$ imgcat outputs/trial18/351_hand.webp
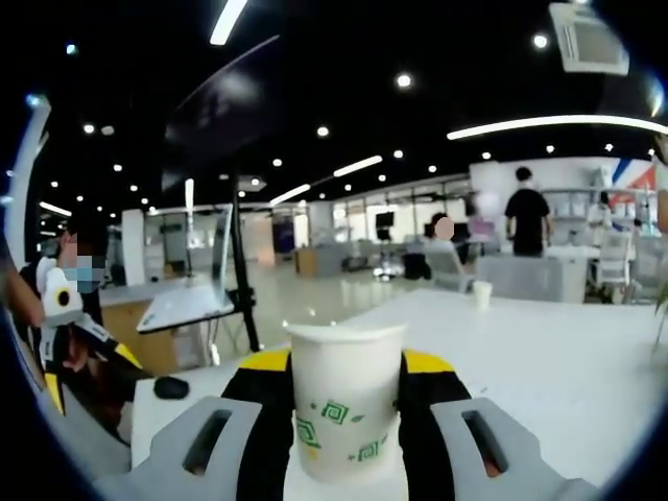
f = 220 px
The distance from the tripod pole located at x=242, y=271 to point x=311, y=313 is 2.97 m.
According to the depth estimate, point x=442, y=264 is 2.34 m from the camera.
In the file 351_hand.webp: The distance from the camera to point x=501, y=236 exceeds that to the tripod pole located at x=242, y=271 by 2.03 m.
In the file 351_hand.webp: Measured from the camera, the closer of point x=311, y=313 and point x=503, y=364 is point x=503, y=364.
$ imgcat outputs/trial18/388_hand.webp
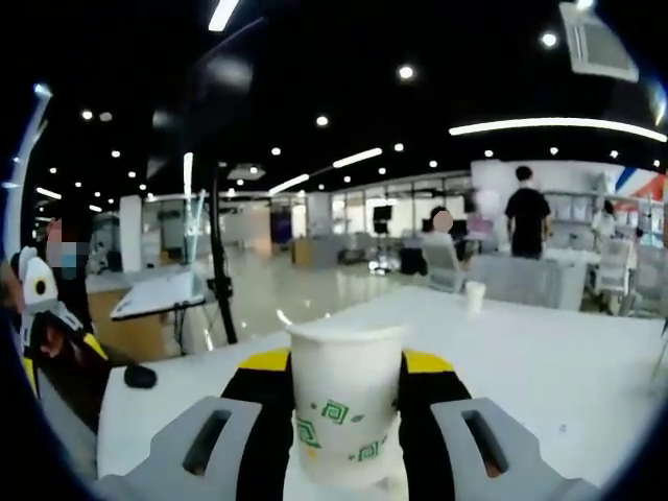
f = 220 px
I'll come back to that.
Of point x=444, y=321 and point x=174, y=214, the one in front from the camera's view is point x=444, y=321.
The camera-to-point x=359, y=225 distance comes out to 6.64 m.
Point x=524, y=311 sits 0.63 m from the camera.
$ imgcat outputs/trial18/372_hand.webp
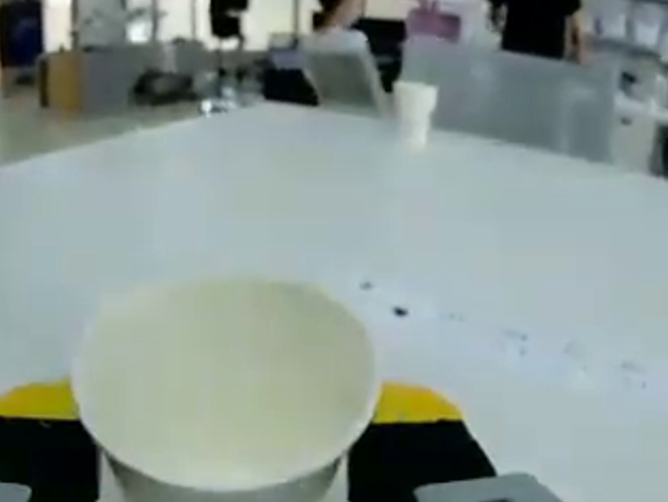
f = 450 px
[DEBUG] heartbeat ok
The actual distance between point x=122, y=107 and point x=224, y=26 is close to 1.88 m.
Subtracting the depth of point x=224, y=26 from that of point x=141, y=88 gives 0.94 m.
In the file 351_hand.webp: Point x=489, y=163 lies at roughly 4.36 m from the camera.
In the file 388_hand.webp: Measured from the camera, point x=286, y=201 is 6.64 m away.
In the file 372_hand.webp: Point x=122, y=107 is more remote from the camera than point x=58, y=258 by 4.96 m.
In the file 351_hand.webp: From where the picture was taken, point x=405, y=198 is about 6.38 m away.
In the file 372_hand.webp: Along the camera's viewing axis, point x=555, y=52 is 2.00 m out.
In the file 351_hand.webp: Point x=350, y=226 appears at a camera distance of 6.65 m.
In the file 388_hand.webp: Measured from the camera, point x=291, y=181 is 6.22 m away.
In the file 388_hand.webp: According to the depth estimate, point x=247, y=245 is 6.58 m from the camera.
